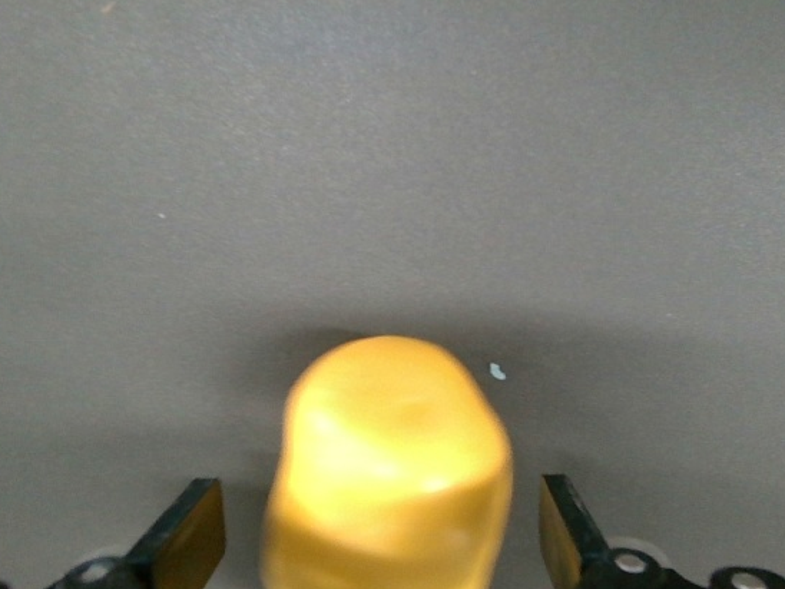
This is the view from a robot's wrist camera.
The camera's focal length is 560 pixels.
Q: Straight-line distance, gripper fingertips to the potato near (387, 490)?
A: My estimate: 0.036 meters.
